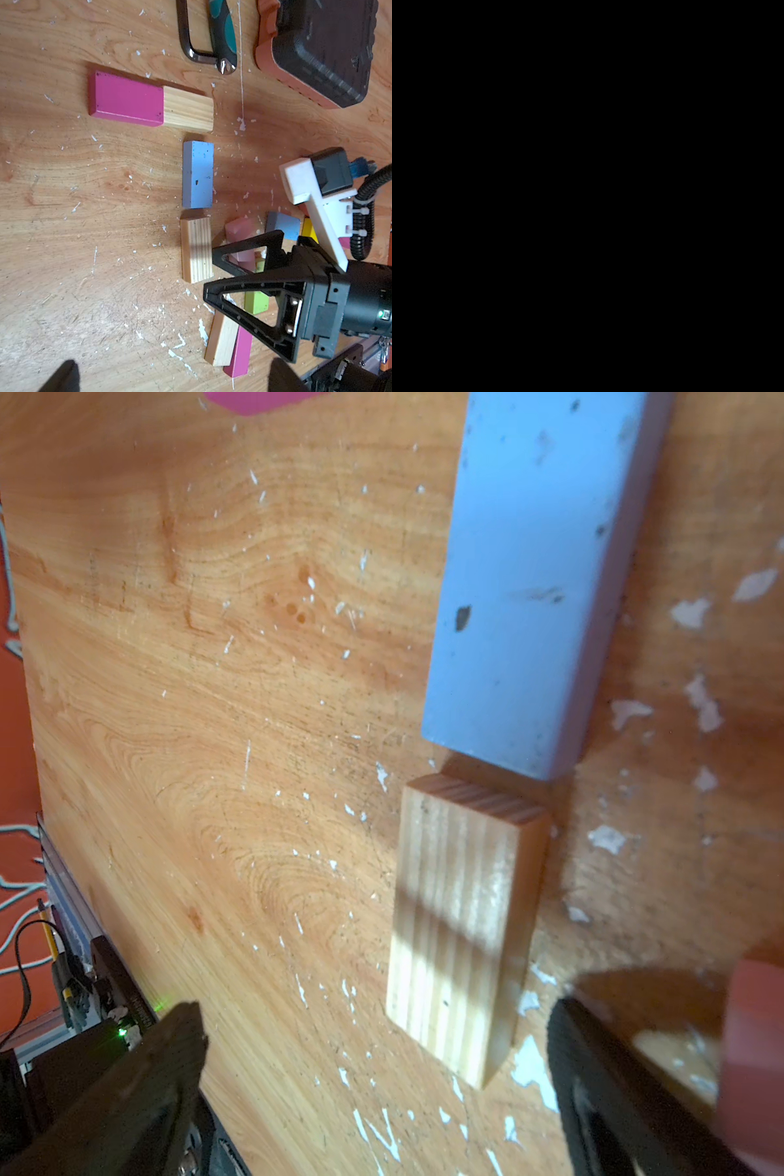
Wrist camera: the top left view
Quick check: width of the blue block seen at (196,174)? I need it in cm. 3.1 cm, roughly.
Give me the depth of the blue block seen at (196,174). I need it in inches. Maybe 10.3 in.
